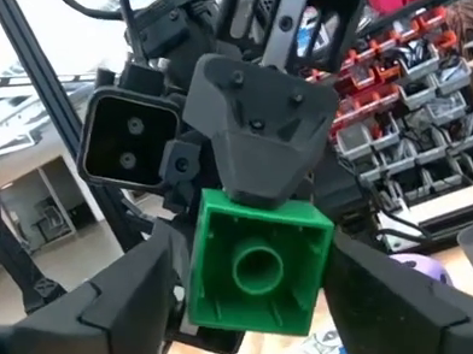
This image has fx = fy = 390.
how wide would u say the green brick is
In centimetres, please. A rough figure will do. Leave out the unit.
3
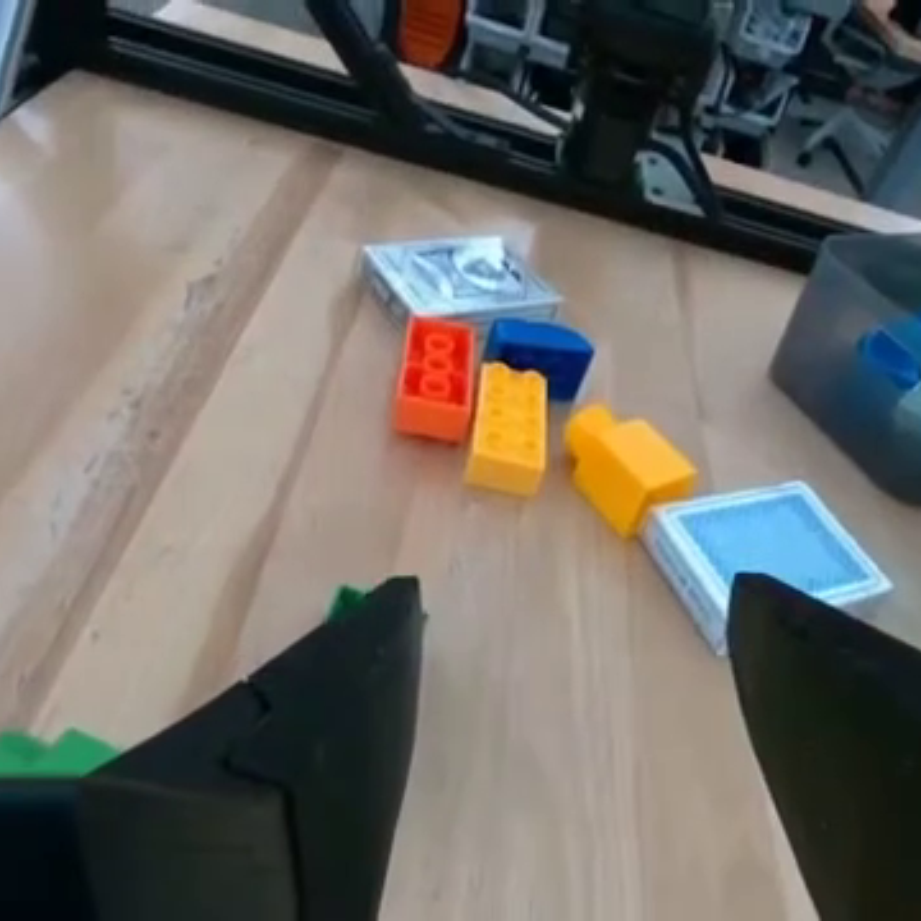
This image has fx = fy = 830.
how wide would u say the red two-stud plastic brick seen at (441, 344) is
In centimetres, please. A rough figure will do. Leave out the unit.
3
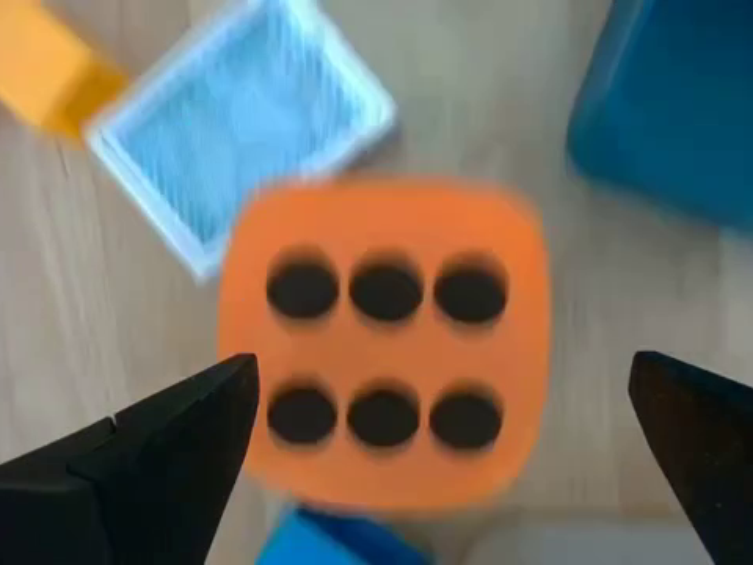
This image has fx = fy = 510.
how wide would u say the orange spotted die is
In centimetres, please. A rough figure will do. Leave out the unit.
8
